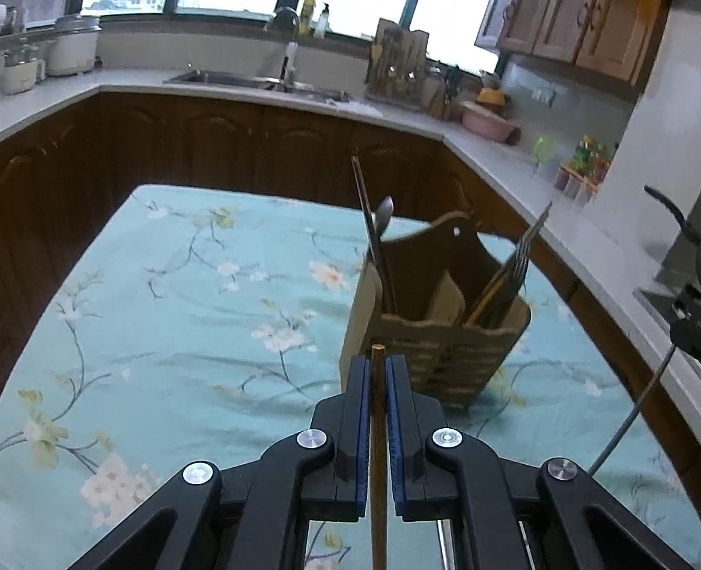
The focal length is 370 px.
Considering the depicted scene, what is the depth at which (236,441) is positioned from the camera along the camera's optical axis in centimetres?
31.4

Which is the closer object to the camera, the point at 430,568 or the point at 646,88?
the point at 430,568

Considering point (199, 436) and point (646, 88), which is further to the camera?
point (646, 88)

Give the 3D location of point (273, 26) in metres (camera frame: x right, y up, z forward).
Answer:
(-0.403, 1.253, 1.517)

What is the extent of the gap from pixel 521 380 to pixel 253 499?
1.544 ft

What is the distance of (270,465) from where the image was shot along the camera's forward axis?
0.234 ft

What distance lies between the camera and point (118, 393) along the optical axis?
314mm

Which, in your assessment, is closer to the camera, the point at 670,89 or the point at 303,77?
the point at 670,89

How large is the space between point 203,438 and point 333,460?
0.283 metres

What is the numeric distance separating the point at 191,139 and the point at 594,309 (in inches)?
55.46

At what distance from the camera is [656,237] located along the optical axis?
0.795 m

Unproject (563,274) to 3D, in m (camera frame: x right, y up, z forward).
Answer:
(0.493, 0.021, 0.784)

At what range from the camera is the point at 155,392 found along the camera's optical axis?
0.330 meters

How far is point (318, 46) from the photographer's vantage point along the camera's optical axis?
62.43 inches

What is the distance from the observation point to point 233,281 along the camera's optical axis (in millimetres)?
495

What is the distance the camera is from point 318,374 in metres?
0.405

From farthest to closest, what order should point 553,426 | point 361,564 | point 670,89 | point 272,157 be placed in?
point 272,157 > point 670,89 > point 553,426 > point 361,564

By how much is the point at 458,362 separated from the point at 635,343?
446mm

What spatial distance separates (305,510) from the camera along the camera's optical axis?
6.7 cm

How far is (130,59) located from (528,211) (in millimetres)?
2023

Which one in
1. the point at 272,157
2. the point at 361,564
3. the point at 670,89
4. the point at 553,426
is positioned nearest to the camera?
the point at 361,564

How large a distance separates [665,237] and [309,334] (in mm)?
968

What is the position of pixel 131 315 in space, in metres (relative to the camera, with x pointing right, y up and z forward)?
(-0.262, -0.039, 0.398)
